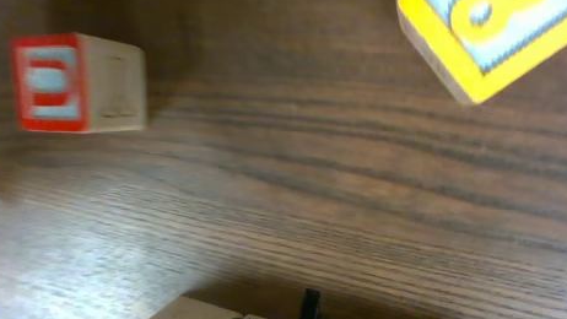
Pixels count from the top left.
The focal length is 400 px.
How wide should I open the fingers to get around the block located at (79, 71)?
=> 2.9 cm.
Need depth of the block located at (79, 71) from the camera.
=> 12.3 cm.
